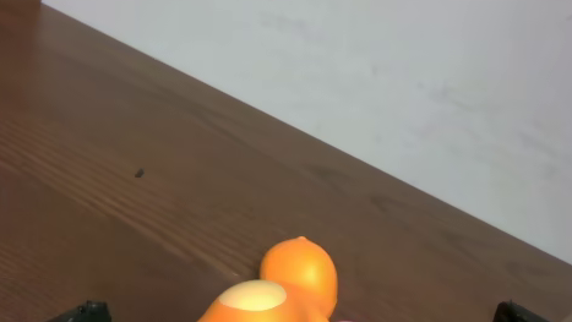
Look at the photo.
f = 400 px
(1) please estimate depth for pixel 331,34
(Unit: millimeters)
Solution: 565 mm.
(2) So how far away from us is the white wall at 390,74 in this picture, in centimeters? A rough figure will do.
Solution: 56 cm.
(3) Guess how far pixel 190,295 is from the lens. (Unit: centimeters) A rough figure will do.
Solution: 30 cm.
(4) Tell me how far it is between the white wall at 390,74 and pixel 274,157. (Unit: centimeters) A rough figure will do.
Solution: 20 cm.
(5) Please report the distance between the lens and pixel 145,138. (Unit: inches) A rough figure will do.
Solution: 18 in.
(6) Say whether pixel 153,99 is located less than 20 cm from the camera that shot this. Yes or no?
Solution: No.
